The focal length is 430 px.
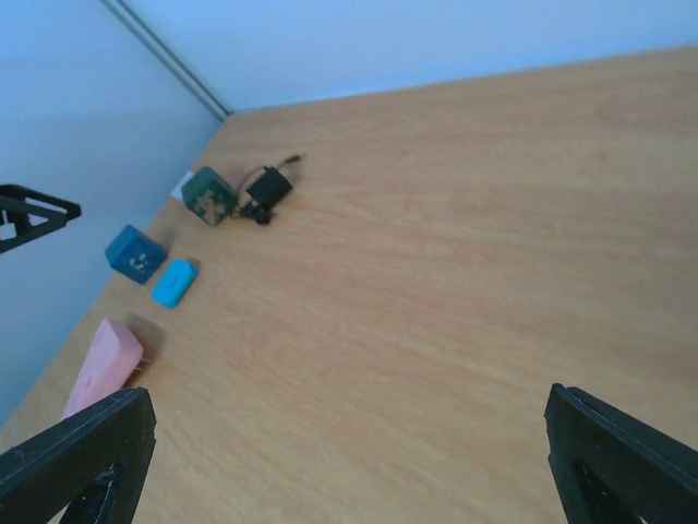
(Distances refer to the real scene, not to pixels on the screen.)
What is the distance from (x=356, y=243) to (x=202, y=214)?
0.274 meters

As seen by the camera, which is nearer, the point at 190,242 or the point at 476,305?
the point at 476,305

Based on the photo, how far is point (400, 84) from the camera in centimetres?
55.1

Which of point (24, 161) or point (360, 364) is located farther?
point (24, 161)

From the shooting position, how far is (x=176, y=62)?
0.792 meters

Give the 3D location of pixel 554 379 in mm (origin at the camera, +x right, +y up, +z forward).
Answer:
(131, -76, 267)

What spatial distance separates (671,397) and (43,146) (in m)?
0.854

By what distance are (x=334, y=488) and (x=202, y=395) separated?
194 millimetres

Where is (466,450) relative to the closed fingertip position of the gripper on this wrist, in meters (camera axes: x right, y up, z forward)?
(0.077, -0.089, 0.178)

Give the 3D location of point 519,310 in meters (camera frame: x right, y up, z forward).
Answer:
(0.124, -0.037, 0.304)

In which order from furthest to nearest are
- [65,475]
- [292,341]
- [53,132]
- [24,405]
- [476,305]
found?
1. [53,132]
2. [24,405]
3. [292,341]
4. [476,305]
5. [65,475]

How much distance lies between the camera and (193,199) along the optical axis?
58.8cm

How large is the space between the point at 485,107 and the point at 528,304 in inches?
9.23

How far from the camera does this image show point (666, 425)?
0.739 feet

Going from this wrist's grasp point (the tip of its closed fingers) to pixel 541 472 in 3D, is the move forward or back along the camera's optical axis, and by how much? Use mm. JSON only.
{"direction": "forward", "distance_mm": 149}

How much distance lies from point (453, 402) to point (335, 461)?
101 mm

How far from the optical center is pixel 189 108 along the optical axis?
2.774 feet

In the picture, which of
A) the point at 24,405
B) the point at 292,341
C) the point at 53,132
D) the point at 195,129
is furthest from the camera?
the point at 195,129

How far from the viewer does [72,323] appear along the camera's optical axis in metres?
0.772

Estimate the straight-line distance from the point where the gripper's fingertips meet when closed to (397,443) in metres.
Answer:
0.230

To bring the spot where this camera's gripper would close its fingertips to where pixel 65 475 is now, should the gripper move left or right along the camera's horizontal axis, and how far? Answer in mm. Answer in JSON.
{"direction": "left", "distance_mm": 45}

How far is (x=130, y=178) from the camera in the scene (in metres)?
0.794

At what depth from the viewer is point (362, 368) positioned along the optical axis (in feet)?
1.151

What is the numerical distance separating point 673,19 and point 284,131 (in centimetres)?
48.8

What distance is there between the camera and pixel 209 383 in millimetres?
445

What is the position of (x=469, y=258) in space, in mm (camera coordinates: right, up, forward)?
(101, 0, 352)

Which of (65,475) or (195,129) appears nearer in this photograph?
(65,475)
